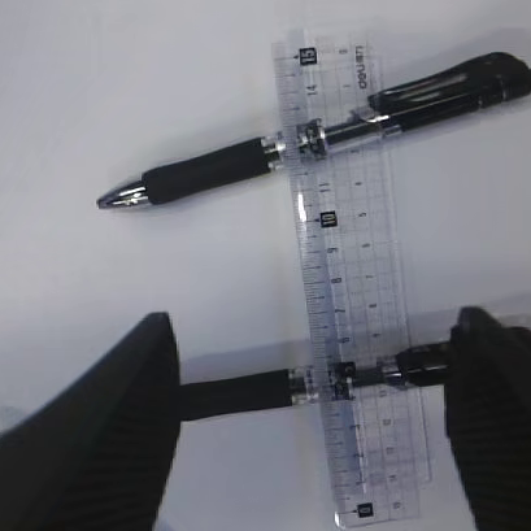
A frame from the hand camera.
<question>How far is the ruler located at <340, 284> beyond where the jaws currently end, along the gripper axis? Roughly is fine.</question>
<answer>It's 8 cm.</answer>
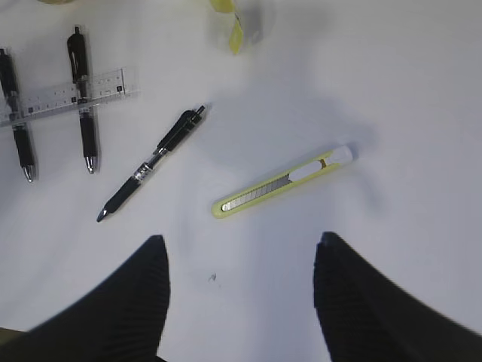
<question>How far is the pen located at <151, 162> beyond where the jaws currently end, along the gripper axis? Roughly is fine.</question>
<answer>It's 21 cm.</answer>
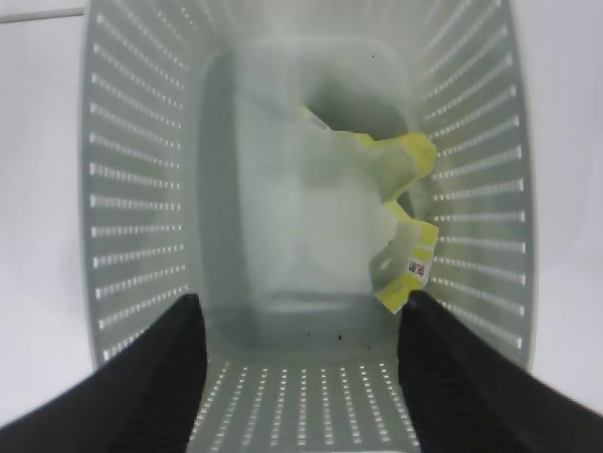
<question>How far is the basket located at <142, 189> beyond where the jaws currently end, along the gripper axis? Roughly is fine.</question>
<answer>It's 10 cm.</answer>
